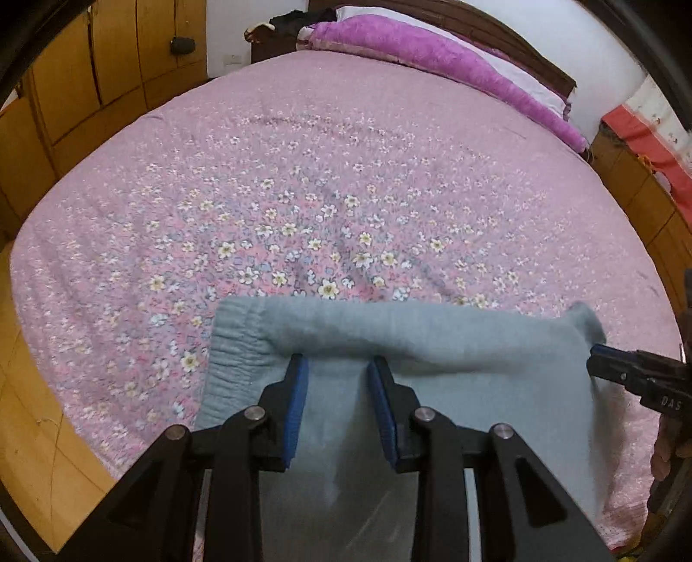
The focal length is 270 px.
### Need the closer of the surface at (x=161, y=388) and the bedspread at (x=302, y=194) to the camera.
surface at (x=161, y=388)

### How far back from the lens is the surface at (x=251, y=155) in m?
0.23

### Between the surface at (x=316, y=377) and the bed at (x=346, y=182), how far is it in m?
0.17

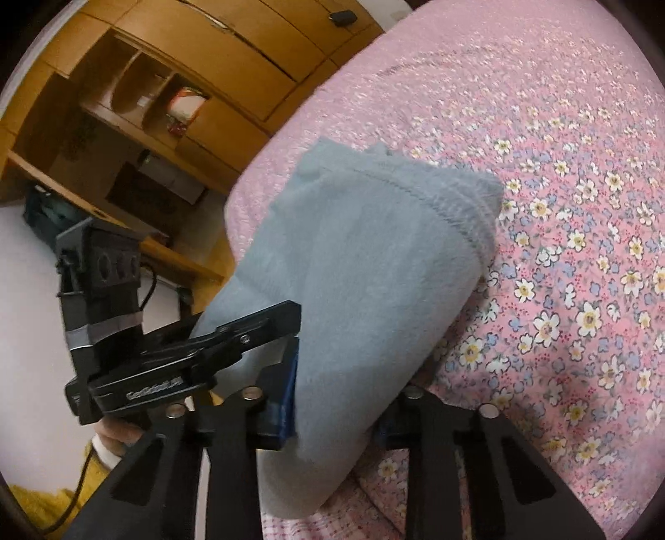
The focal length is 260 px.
### Need the closer of the pants at (x=366, y=266) and the wooden cabinet at (x=187, y=83) to the camera.
pants

### How far back from the lens is the stitched hem at (x=457, y=208) in m?
0.08

### Between the wooden cabinet at (x=187, y=83) and the pants at (x=366, y=266), how far is it in m?
2.12

